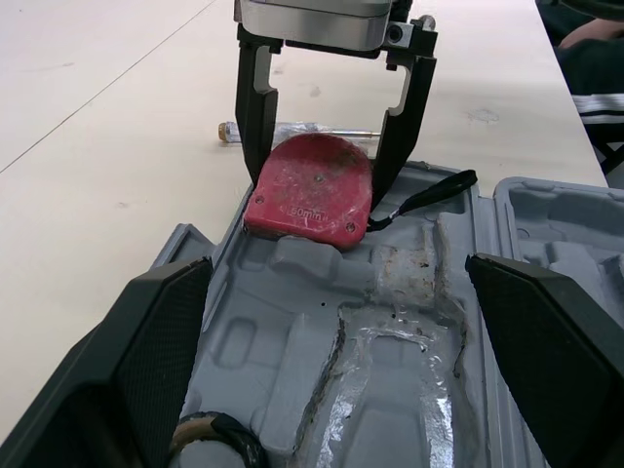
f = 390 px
1. how much behind the surface at 478,243 is the surface at 439,208
(A) 0.034 m
(B) 0.062 m
(C) 0.113 m
(D) 0.206 m
(A) 0.034 m
2. Depth ordering question: the surface at 457,290 in front of the single red tape measure at 312,190 relative to the camera?
(A) Yes
(B) No
(A) Yes
3. Depth to the surface at 452,328, please.
(A) 0.161 m
(B) 0.111 m
(C) 0.077 m
(A) 0.161 m
4. Not the pixel distance, the real one: how far is the surface at 439,208 from the single red tape measure at 312,190?
(A) 0.018 m
(B) 0.148 m
(C) 0.073 m
(D) 0.036 m
(C) 0.073 m
5. Where along the depth axis is the surface at 232,305, counting from the camera?
(A) 0.382 m
(B) 0.838 m
(C) 0.174 m
(D) 1.842 m
(C) 0.174 m
6. distance camera the surface at 470,446
(A) 0.071 m
(B) 0.125 m
(B) 0.125 m
